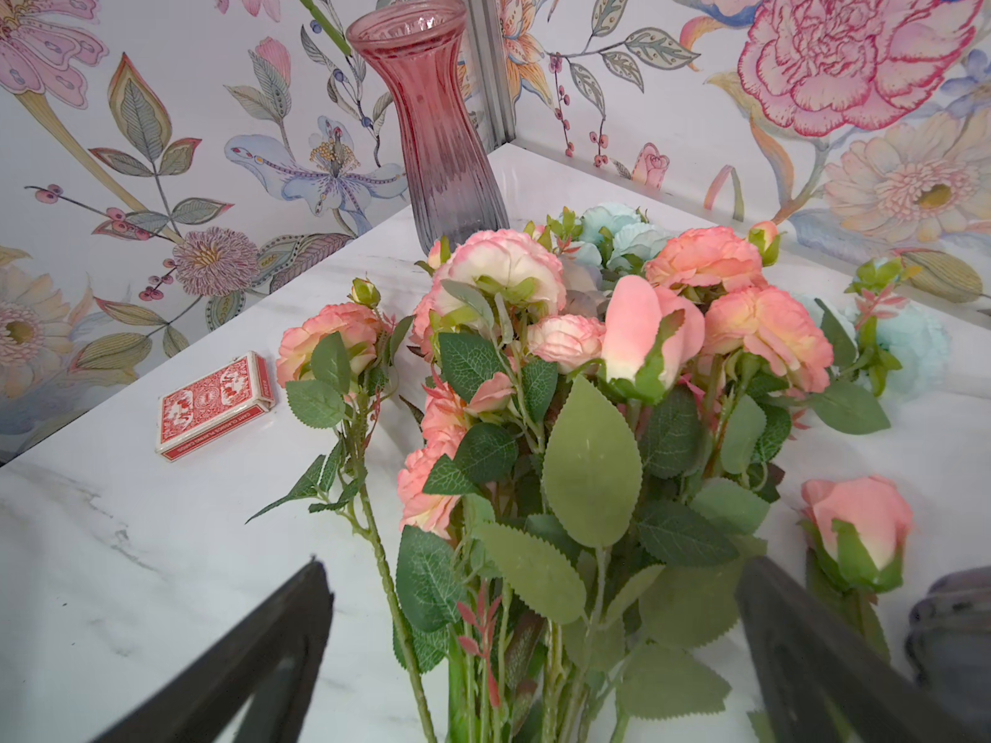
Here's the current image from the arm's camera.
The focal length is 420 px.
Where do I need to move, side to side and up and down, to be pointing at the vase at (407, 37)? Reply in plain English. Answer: Slide 9.6 cm to the left and 14.8 cm up.
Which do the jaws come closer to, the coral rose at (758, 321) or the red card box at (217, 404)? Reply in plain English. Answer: Nearer: the coral rose
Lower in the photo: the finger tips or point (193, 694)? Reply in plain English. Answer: Point (193, 694) is lower in the photo.
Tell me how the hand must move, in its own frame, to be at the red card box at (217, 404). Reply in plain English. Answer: The hand-frame displacement from the fingertips to the red card box at (217, 404) is 29.1 cm to the left, 11.9 cm down and 25.8 cm forward.
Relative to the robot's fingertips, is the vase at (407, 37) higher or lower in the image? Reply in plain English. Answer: In the image, the vase at (407, 37) appears higher than the robot's fingertips.
